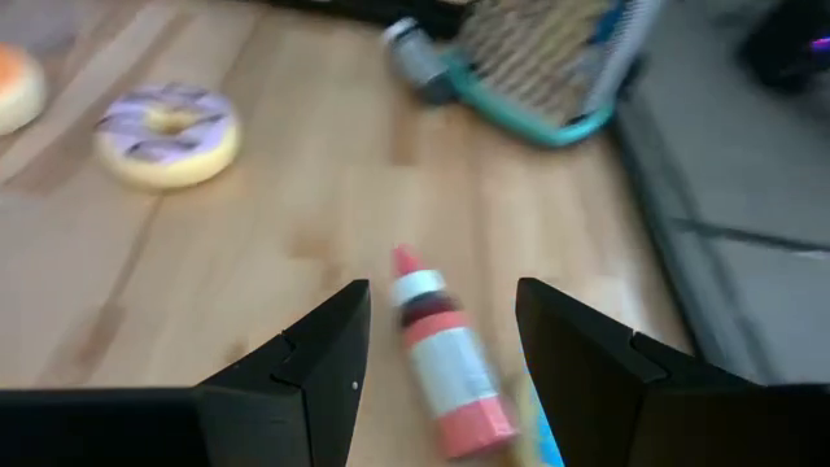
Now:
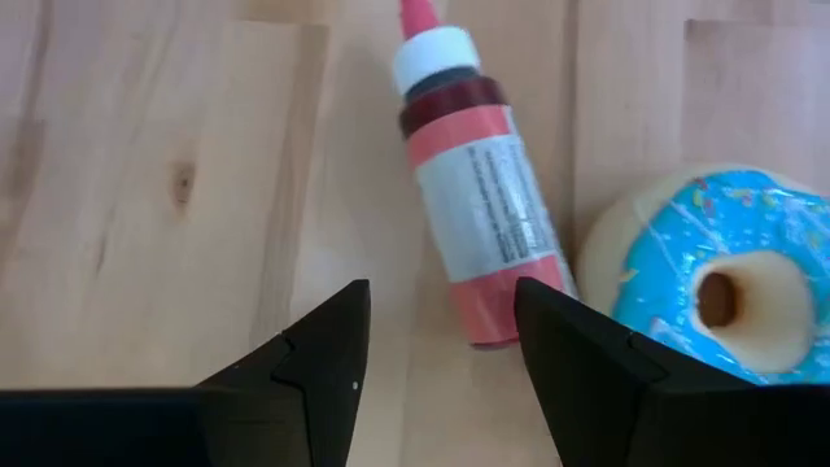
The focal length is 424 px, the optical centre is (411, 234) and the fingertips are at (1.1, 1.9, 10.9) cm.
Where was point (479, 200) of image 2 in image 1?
[451, 361]
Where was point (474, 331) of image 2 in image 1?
[450, 449]
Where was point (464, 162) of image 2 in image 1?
[440, 341]
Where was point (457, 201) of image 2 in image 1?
[437, 363]
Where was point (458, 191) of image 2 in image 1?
[438, 357]
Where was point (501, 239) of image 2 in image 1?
[467, 384]
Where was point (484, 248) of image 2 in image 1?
[458, 389]
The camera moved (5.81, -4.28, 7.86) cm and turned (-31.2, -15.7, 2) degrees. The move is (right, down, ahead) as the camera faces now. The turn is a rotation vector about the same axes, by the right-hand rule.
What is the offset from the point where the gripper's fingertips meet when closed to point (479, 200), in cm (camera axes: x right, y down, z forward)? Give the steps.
In image 1: (451, 361)
Lens distortion: small
With the camera's turn undone = (451, 361) rotated by (31.2, 15.7, -2) degrees = (577, 119)
Shift in x = 577 - 479 = 98 px
Pixels from centre = 577 - 411 = 166 px
Depth = (focal length * move right - pixels from centre * move ahead) / shift = (424 * 5.81 - 166 * 7.86) / 98 = (2463.44 - 1304.76) / 98 = 1158.68 / 98 = 11.8 cm
Right of the camera = (x - centre x) * depth / focal length = (479 - 411) * 11.8 / 424 = 1.9 cm
Down from the camera = (y - centre y) * depth / focal length = (200 - 234) * 11.8 / 424 = -0.9 cm
Offset = (right, down, depth) - fingertips = (1.9, -0.9, 11.8) - (1.1, 1.9, 10.9) = (0.8, -2.8, 0.9) cm
Between the fingers? no
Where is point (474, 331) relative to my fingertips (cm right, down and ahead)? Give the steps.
In image 1: (450, 449)
Lens distortion: small
With the camera's turn undone = (450, 449) rotated by (31.2, 15.7, -2) degrees = (568, 202)
Shift in y = 202 - 331 = -129 px
Pixels from centre = 202 - 234 = -32 px
Depth = (focal length * move down - pixels from centre * move ahead) / shift = (424 * (-4.28) - (-32) * 7.86) / (-129) = (-1814.72 - (-251.52)) / (-129) = -1563.2 / (-129) = 12.1 cm
Right of the camera = (x - centre x) * depth / focal length = (474 - 411) * 12.1 / 424 = 1.8 cm
Down from the camera = (y - centre y) * depth / focal length = (331 - 234) * 12.1 / 424 = 2.8 cm
Offset = (right, down, depth) - fingertips = (1.8, 2.8, 12.1) - (1.1, 1.9, 10.9) = (0.7, 0.9, 1.2) cm
Between the fingers? maybe
